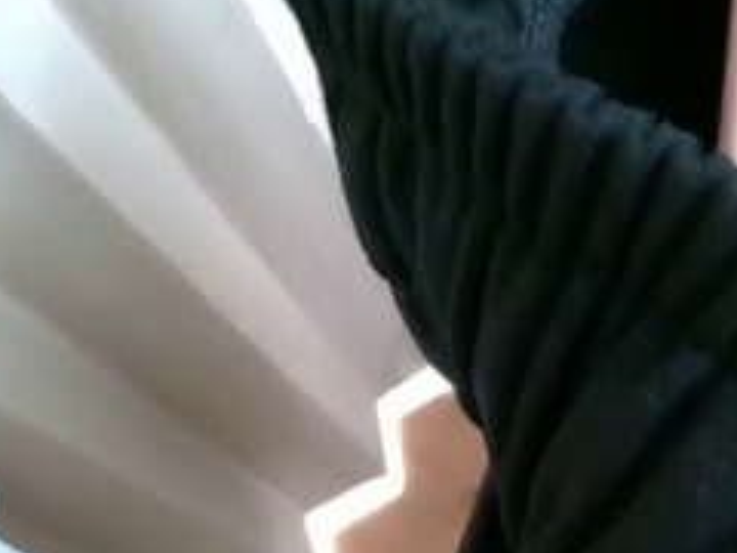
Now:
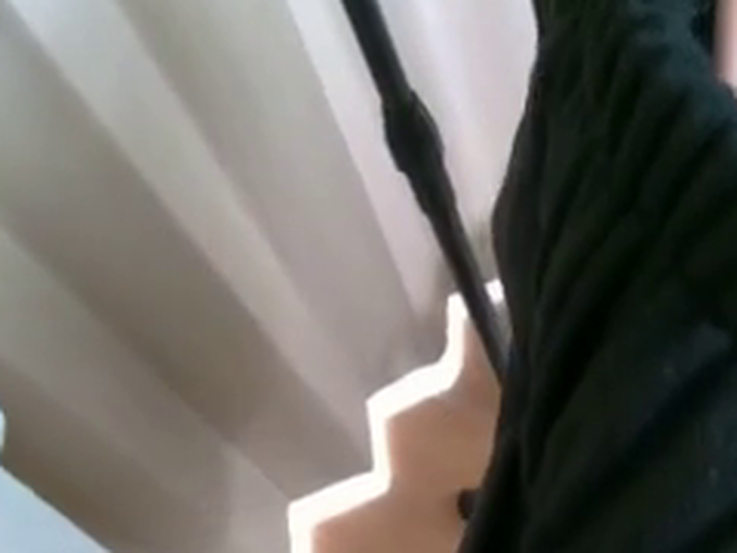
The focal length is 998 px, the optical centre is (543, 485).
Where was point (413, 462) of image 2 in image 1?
[427, 459]
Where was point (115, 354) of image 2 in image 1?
[115, 393]
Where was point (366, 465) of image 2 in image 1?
[380, 468]
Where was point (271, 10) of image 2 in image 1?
[233, 24]
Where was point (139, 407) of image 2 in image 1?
[146, 442]
